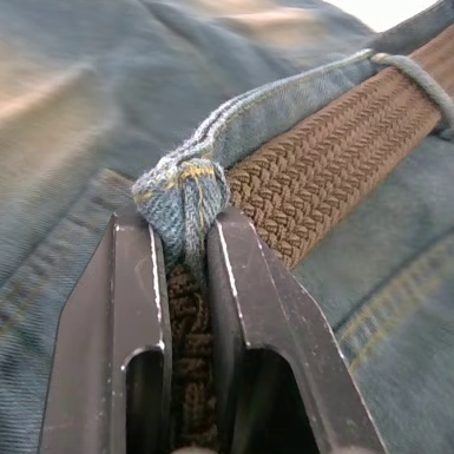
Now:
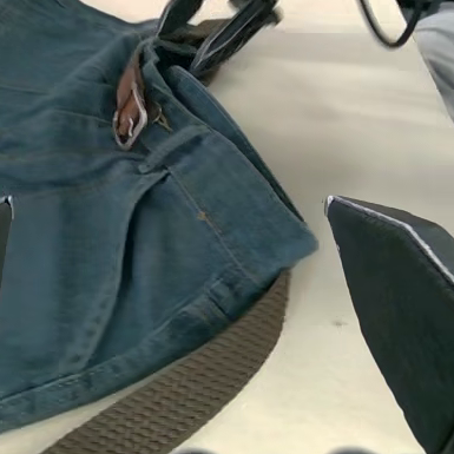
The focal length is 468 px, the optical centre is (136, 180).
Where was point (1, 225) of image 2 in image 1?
on the gripper
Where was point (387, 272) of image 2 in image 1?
on the gripper
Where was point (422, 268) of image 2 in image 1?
on the gripper
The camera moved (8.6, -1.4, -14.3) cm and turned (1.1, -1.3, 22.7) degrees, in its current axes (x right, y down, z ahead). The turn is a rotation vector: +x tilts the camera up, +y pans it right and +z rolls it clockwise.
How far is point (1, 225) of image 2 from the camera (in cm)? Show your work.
Same point in image 1: it moves with the camera, so can't triangulate
Estimated depth ≈ 9.4 cm
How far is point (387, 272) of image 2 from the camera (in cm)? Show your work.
Same point in image 1: it moves with the camera, so can't triangulate
Estimated depth ≈ 8.1 cm
